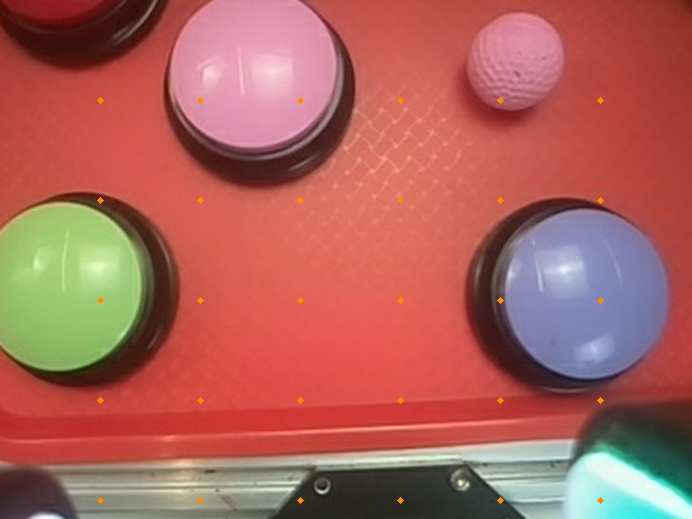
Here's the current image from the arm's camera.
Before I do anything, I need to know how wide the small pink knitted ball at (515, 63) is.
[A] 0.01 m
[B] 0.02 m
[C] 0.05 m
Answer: [C] 0.05 m
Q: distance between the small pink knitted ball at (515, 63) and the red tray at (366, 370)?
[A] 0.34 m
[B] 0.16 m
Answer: [B] 0.16 m
